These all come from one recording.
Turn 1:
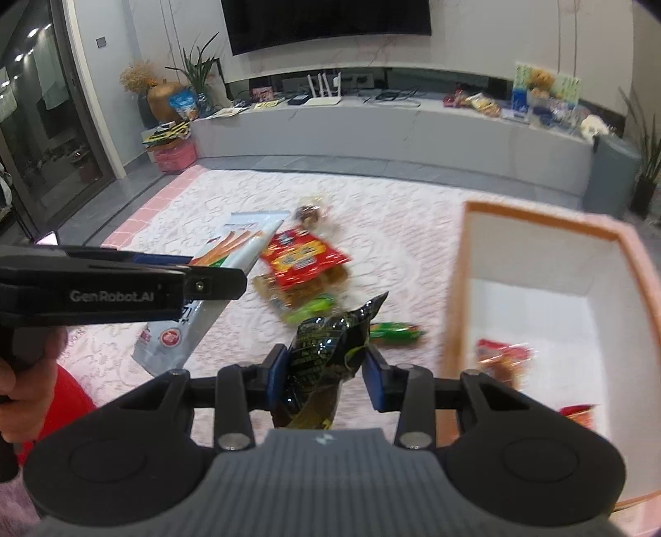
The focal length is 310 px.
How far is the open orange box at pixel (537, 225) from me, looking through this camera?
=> Approx. 284 mm
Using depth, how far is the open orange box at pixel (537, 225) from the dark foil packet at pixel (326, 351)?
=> Approx. 301 mm
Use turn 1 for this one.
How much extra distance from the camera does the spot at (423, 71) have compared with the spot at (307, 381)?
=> Approx. 1269 mm
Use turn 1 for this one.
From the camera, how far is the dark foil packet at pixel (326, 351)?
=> Approx. 119 mm
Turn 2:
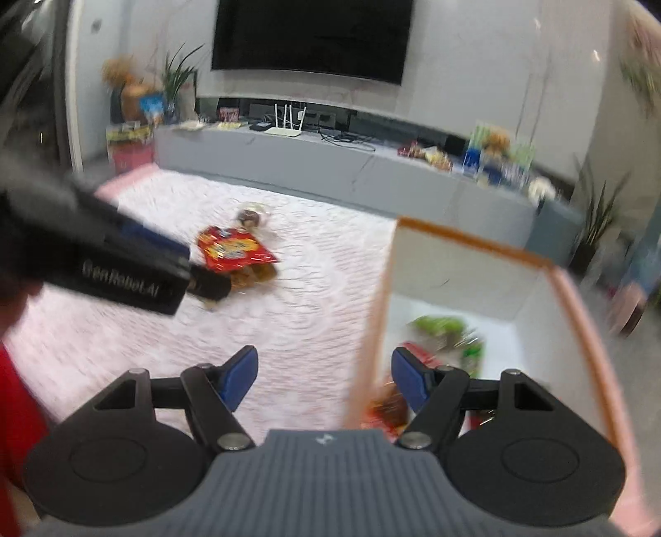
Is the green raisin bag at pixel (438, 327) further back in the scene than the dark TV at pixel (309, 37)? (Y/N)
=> N
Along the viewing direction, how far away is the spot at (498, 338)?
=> Approx. 370 mm
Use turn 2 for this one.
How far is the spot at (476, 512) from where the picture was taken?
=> Approx. 32 mm
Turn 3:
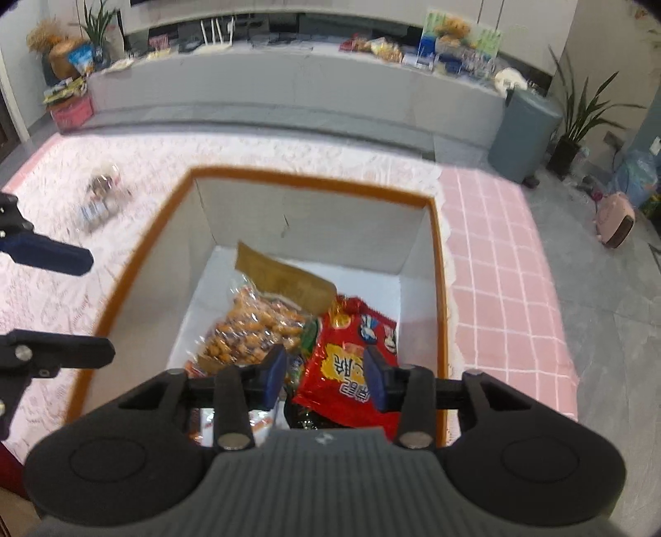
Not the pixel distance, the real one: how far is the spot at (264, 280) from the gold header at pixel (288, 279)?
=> Approx. 20 mm
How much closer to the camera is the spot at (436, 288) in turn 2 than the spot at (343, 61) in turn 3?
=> 735 mm
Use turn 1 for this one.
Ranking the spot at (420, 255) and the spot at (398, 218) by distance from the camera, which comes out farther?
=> The spot at (398, 218)
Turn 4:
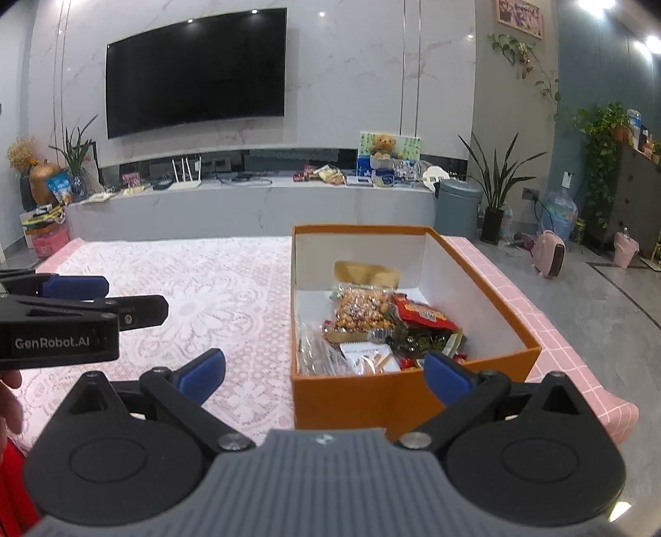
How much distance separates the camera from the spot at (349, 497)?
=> Approx. 39 mm
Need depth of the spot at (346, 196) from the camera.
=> Approx. 1650 mm
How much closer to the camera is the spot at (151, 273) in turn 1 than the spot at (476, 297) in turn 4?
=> 239 mm
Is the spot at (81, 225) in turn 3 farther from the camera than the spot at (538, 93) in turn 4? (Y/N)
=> N
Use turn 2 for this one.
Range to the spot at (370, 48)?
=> Approx. 1283 mm
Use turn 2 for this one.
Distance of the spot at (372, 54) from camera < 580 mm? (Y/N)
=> N
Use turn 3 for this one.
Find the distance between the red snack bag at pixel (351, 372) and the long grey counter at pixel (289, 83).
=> Approx. 1461 mm
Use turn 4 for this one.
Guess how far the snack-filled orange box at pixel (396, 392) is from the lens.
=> Approx. 212 mm
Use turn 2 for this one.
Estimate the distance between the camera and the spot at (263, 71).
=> Approx. 1590 mm
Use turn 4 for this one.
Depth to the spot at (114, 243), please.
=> Approx. 683 mm
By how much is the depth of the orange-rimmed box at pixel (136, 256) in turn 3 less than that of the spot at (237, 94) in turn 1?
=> 1689 mm
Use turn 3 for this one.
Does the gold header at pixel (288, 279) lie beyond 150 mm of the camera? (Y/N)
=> Y
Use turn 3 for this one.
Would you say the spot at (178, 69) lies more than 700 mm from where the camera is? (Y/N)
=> Y
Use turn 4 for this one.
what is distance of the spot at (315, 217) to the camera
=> Approx. 1708 mm
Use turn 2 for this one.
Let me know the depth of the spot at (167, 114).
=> Approx. 1750 mm
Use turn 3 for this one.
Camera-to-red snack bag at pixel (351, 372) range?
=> Approx. 220 mm
